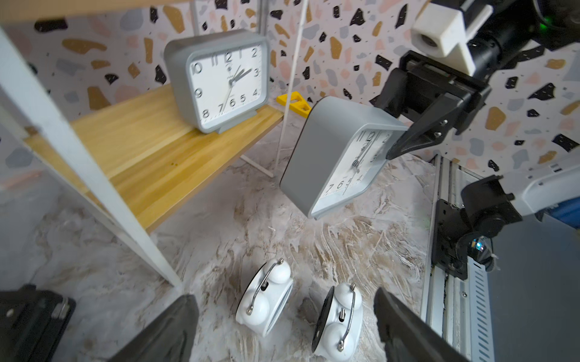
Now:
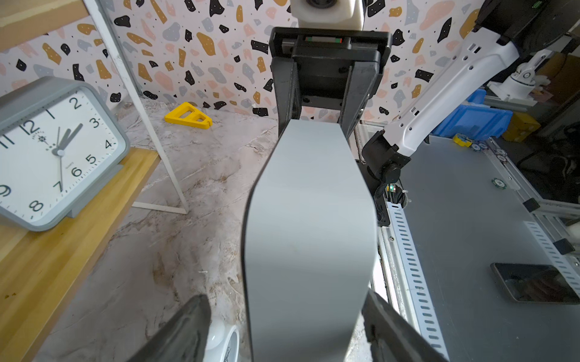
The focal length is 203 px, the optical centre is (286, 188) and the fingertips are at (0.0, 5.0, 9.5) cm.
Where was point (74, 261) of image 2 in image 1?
[212, 164]
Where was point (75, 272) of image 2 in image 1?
[210, 171]
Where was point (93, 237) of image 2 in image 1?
[227, 152]
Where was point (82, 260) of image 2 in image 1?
[216, 166]
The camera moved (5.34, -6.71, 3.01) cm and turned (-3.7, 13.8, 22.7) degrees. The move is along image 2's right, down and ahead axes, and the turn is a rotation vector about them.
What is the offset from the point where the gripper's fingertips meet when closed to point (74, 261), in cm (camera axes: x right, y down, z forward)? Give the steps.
In image 1: (212, 164)
Lens distortion: small, but non-square pixels can throw off triangulation
Depth ≈ 21.0 cm
Right of the camera ≈ -22.0 cm
Down from the camera ≈ 7.1 cm
Offset = (right, down, depth) - fingertips = (-22.0, 7.1, 21.0) - (0.0, 5.0, 9.5) = (-22.0, 2.1, 11.5) cm
Between the fingers? no
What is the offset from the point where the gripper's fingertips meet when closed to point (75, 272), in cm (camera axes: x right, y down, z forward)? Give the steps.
In image 1: (210, 171)
Lens distortion: small, but non-square pixels can throw off triangulation
Depth ≈ 20.5 cm
Right of the camera ≈ -21.4 cm
Down from the camera ≈ 7.9 cm
Offset = (right, down, depth) - fingertips = (-21.4, 7.9, 20.5) - (0.0, 5.0, 9.5) = (-21.4, 2.9, 11.0) cm
Between the fingers? no
